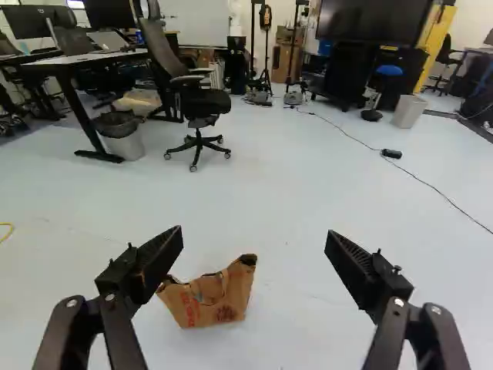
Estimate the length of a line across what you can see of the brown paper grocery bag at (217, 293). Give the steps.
Physical size ≈ 33.2 cm
Endpoints: (168, 307), (251, 284)
Apparent size = sqrt((251 - 168)^2 + (307 - 284)^2) = 86 px
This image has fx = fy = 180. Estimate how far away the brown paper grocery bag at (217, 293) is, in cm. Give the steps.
Distance from the camera = focal length * physical size / apparent size = 180 * 33.2 / 86 = 69.5 cm
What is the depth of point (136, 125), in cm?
176.2
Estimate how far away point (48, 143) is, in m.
2.25
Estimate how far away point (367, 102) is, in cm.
333.4
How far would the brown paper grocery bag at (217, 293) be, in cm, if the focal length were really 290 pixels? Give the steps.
Distance from the camera = focal length * physical size / apparent size = 290 * 33.2 / 86 = 112.0 cm
